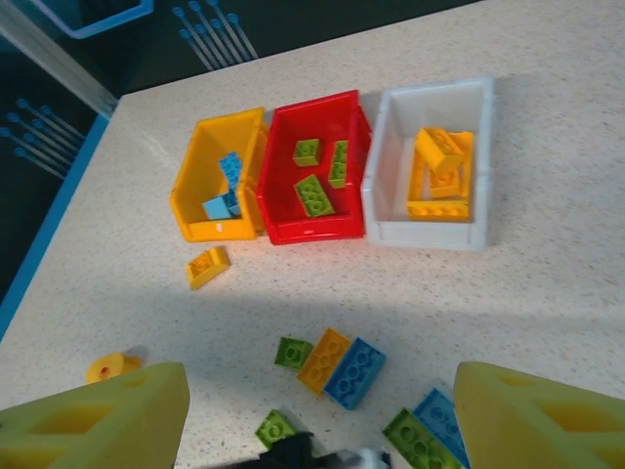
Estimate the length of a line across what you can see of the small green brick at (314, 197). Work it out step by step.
Physical span ≈ 3.3 cm
Edges: (302, 204), (324, 193)
Span in pixels = √((324 − 302)² + (204 − 193)²) = 25 px
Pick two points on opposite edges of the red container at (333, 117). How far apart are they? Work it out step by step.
Physical span ≈ 18.3 cm
Edges: (308, 241), (318, 98)
Span in pixels = √((318 − 308)² + (241 − 98)²) = 143 px
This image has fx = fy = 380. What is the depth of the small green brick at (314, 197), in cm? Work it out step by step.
Distance from the camera = focal length × physical span / span in pixels = 380 × 3.3 / 25 = 50.2 cm
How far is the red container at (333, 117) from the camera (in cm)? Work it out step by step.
Distance from the camera = focal length × physical span / span in pixels = 380 × 18.3 / 143 = 48.6 cm
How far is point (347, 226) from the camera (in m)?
0.43
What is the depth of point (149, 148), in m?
0.74
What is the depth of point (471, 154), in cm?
42.2
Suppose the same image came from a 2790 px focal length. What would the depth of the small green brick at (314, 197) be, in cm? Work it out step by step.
Distance from the camera = focal length × physical span / span in pixels = 2790 × 3.3 / 25 = 368.3 cm
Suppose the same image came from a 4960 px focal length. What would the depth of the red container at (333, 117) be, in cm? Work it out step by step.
Distance from the camera = focal length × physical span / span in pixels = 4960 × 18.3 / 143 = 634.7 cm
